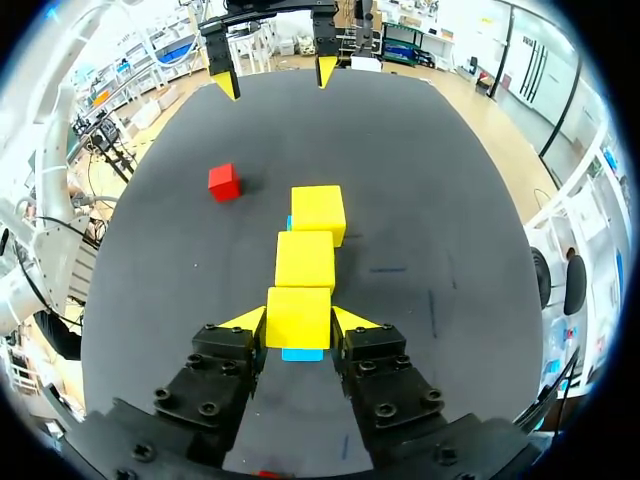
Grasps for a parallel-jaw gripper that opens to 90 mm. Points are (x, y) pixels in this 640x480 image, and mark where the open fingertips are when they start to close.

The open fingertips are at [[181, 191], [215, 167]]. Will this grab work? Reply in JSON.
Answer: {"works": false, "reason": "misses"}

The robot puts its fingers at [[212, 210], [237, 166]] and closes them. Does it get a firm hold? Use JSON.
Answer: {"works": true}

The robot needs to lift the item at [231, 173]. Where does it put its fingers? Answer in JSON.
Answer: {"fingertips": [[207, 192], [247, 180]]}

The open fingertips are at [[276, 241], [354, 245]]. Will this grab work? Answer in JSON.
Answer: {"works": true}

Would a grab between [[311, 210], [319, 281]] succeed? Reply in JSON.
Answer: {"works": false, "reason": "finger_hits_object"}

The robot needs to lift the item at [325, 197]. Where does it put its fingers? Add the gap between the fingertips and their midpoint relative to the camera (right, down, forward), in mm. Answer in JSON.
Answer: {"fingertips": [[273, 245], [355, 259]], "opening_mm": 56, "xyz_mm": [4, 12, 139]}

